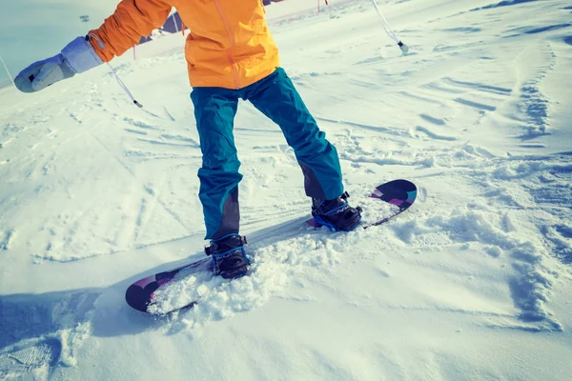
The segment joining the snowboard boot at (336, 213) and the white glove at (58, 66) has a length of one hundred thirty centimetres.
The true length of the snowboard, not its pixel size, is one hundred thirty-six centimetres.
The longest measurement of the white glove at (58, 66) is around thirty-five centimetres.
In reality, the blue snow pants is fifty-three centimetres wide.
